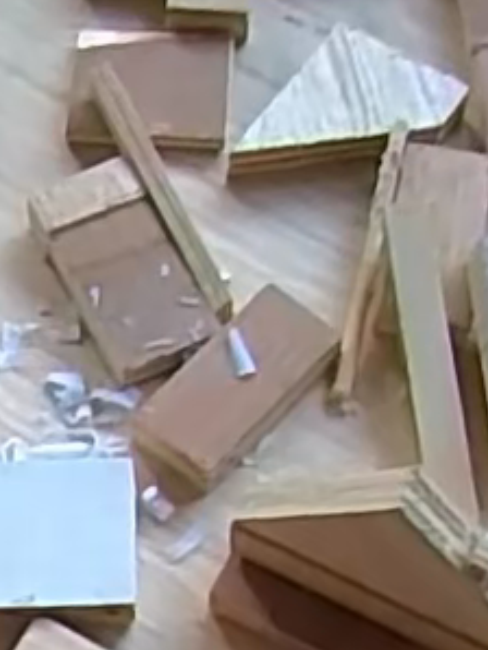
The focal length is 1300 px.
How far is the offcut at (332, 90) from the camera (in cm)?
52.0
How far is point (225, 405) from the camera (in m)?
0.455
